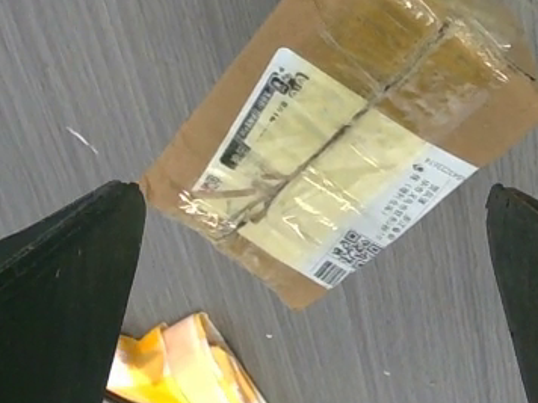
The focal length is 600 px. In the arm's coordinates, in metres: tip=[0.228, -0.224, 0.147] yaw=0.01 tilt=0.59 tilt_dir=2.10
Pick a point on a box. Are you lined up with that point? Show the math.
Box: pixel (384, 82)
Going straight down, the gripper lands at: (357, 137)
Error right in the picture ≈ 0.008 m
Error up in the picture ≈ 0.020 m
Picture right, in the arm's axes = (cos(yaw), sin(yaw)) = (cos(0.01), sin(0.01)) = (1.000, 0.010)
Picture up, in the arm's axes = (-sin(yaw), cos(yaw)) = (-0.010, 1.000)
Move = error right × picture right + error up × picture up = 0.008 × (1.000, 0.010) + 0.020 × (-0.010, 1.000) = (0.008, 0.020) m
New position = tip + move = (0.228, -0.224) + (0.008, 0.020) = (0.236, -0.204) m
Distance to move = √(0.008² + 0.020²) = 0.022 m
Lined up (within 0.02 m)? 0.022 ≥ 0.02, so no
